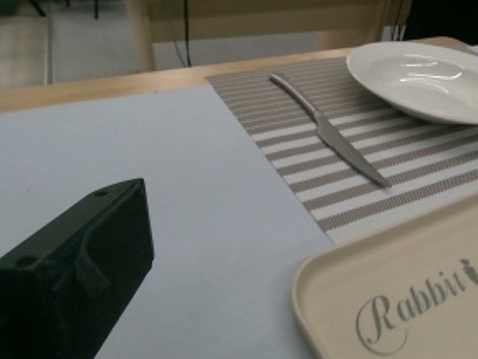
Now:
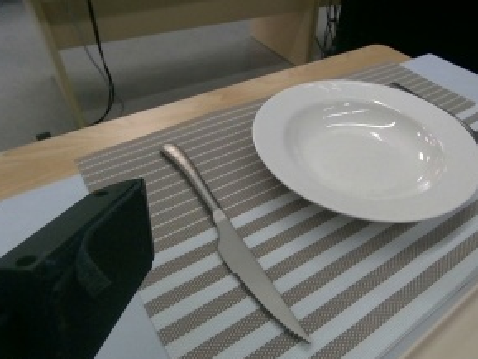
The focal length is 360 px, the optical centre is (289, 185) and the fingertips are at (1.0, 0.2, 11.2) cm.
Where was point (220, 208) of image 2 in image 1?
[319, 111]
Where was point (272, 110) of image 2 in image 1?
[360, 53]
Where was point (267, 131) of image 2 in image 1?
[358, 63]
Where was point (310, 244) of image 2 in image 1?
[390, 140]
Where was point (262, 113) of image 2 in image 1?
[353, 53]
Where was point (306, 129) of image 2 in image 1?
[386, 73]
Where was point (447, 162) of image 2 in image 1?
out of view
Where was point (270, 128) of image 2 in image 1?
[361, 62]
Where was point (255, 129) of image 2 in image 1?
[348, 62]
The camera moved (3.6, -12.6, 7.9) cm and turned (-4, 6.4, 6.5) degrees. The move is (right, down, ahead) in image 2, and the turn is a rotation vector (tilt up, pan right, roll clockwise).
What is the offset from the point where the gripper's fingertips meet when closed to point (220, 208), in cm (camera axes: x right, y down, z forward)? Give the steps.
In image 1: (319, 111)
Lens distortion: small
Corrected for the turn = (319, 111) rotated by (4, -6.4, -6.5) degrees = (269, 84)
Shift in y = 84 - 208 = -124 px
Pixels from centre = 84 - 185 = -101 px
Depth = (focal length * move down - pixels from centre * move ahead) / shift = (360 * (-12.6) - (-101) * 7.9) / (-124) = (-4536 - (-797.9)) / (-124) = -3738.1 / (-124) = 30.1 cm
Right of the camera = (x - centre x) * depth / focal length = (220 - 289) * 30.1 / 360 = -5.8 cm
Down from the camera = (y - centre y) * depth / focal length = (208 - 185) * 30.1 / 360 = 1.9 cm
From the fingertips = (right, down, depth) - fingertips = (-5.8, 1.9, 30.1) - (1.0, 0.2, 11.2) = (-6.8, 1.7, 18.9) cm
Would the fingertips close on that exact spot? no
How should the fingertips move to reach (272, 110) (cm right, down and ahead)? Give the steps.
In image 1: (360, 53)
Lens distortion: small
Corrected for the turn = (360, 53) rotated by (4, -6.4, -6.5) degrees = (304, 21)
Shift in y = 21 - 110 = -89 px
Pixels from centre = 21 - 185 = -164 px
Depth = (focal length * move down - pixels from centre * move ahead) / shift = (360 * (-12.6) - (-164) * 7.9) / (-89) = (-4536 - (-1295.6)) / (-89) = -3240.4 / (-89) = 36.4 cm
Right of the camera = (x - centre x) * depth / focal length = (272 - 289) * 36.4 / 360 = -1.7 cm
Down from the camera = (y - centre y) * depth / focal length = (110 - 185) * 36.4 / 360 = -7.6 cm
From the fingertips = (right, down, depth) - fingertips = (-1.7, -7.6, 36.4) - (1.0, 0.2, 11.2) = (-2.7, -7.8, 25.2) cm
Would the fingertips close on that exact spot? no
